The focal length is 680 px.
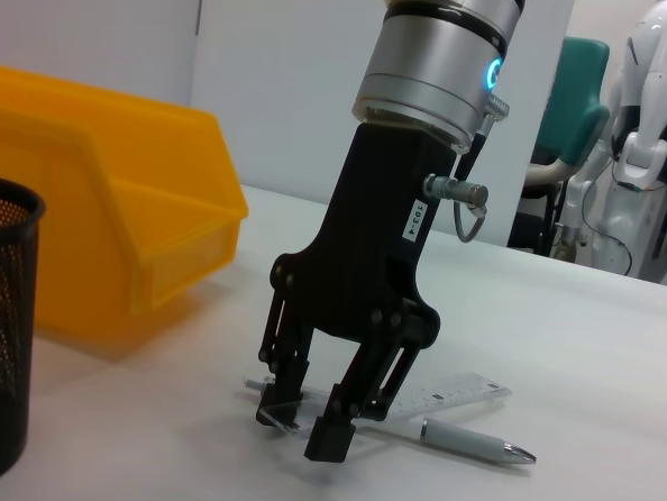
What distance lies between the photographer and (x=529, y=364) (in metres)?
0.461

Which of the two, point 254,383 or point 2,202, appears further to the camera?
point 254,383

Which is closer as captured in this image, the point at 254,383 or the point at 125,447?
the point at 125,447

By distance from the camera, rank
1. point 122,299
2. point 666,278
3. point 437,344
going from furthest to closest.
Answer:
point 666,278, point 437,344, point 122,299

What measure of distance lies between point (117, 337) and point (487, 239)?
1.577 feet

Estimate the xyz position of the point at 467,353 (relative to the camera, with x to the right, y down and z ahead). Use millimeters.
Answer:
(89, 69, 459)

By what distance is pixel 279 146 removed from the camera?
79.4 cm

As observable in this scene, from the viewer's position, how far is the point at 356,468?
31.4 centimetres

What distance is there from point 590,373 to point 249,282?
24.6 cm

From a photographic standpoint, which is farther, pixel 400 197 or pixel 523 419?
pixel 523 419

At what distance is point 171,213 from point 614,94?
1.786m

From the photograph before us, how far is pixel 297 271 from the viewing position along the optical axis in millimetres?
295

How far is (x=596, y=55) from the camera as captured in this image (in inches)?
63.95

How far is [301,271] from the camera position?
0.965 feet

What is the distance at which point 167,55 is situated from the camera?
0.741 meters

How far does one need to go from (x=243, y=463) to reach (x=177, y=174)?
0.737 feet

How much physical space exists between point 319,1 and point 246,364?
0.486 metres

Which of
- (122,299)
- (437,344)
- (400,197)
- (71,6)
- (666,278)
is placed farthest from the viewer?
(666,278)

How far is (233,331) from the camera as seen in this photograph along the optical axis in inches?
16.75

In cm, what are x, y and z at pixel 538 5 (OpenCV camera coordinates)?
(20.5, -24.6, 69.3)

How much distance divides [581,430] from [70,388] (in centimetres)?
27.3

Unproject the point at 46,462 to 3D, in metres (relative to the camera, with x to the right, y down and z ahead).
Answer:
(-0.117, 0.087, 0.280)

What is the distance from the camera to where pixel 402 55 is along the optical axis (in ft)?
0.946
